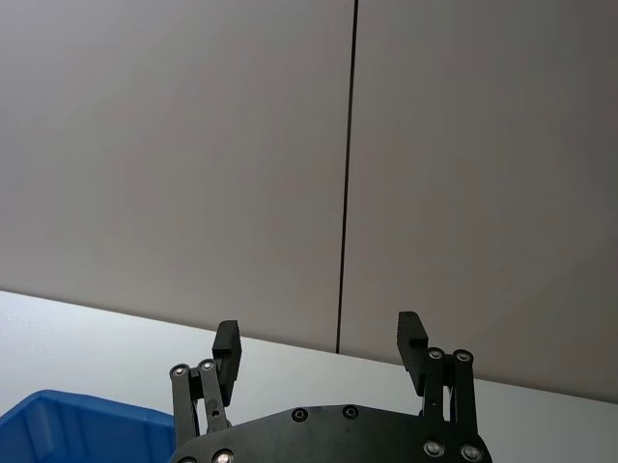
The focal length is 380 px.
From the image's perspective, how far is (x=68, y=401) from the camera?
35.5 cm

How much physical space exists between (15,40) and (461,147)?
63.6cm

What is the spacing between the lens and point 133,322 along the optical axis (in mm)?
610

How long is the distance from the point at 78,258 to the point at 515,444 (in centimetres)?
68.0

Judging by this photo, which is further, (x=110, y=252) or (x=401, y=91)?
(x=110, y=252)

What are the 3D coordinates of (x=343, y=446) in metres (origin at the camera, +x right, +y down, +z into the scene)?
(0.010, 0.058, 0.102)

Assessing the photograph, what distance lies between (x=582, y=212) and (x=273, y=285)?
385 mm

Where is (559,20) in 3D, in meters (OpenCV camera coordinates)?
(0.241, -0.203, 0.361)

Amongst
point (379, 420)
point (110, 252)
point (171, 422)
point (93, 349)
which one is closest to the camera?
point (379, 420)

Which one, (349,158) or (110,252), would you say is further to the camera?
(110,252)

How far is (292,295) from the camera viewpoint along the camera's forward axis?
54.5 centimetres

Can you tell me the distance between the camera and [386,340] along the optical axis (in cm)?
52.2

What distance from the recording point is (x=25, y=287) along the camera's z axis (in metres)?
0.701

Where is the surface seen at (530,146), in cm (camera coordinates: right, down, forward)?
(23.6, -9.1, 40.0)

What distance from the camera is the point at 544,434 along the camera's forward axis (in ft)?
1.332

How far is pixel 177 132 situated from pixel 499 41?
40.4cm

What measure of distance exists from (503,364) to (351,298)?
0.687 ft

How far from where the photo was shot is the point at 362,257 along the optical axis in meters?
0.496

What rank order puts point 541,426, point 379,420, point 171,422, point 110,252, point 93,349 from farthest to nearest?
point 110,252
point 93,349
point 541,426
point 171,422
point 379,420

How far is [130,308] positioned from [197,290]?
14.1cm

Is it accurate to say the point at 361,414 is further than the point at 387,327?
No

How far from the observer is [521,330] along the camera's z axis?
1.510 feet

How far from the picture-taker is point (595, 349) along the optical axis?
440mm
